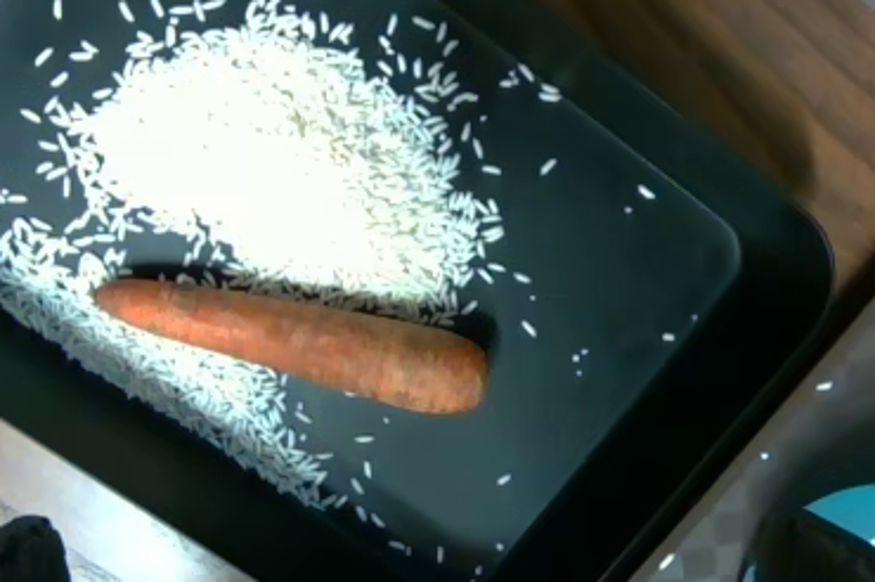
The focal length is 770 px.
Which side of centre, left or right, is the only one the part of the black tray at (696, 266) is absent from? left
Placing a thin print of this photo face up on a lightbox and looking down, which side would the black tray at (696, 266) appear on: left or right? right
